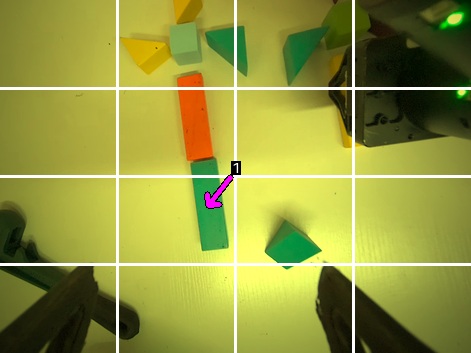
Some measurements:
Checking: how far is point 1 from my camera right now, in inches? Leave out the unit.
9.6

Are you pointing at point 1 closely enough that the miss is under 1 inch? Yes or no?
no

